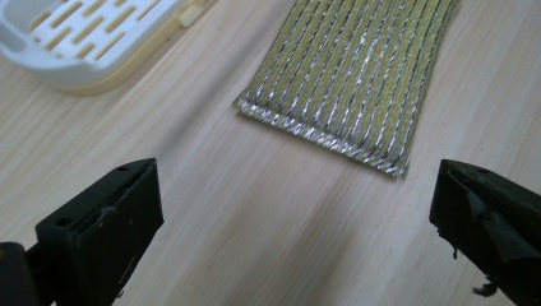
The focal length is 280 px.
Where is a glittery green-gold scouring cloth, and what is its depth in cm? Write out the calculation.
Location: (337, 88)
Edges: (274, 42), (426, 88)
Apparent size = √((426 - 274)² + (88 - 42)²) = 159 px
Real size ≈ 9.1 cm
Depth = focal length · real size / apparent size = 280 · 9.1 / 159 = 16.0 cm
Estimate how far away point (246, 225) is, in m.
0.137
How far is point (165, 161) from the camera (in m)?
0.146
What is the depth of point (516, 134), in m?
0.149
